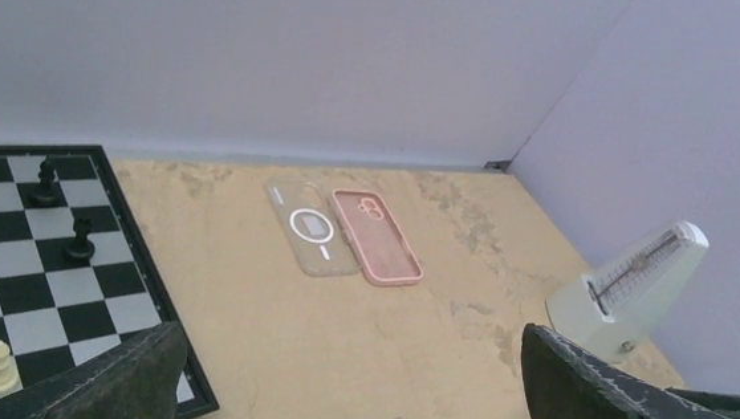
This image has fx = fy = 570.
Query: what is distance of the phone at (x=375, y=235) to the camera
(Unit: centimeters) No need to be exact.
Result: It's roughly 71 centimeters from the lens.
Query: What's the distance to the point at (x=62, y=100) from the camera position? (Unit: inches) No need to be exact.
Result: I'd estimate 23 inches.
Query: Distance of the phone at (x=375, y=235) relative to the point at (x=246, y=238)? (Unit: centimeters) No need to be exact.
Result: I get 17 centimeters.
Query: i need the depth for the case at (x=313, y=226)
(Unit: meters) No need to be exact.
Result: 0.68 meters from the camera.
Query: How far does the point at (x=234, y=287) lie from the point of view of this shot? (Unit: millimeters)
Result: Estimated at 556 millimeters.
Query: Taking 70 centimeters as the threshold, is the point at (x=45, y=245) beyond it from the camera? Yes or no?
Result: no
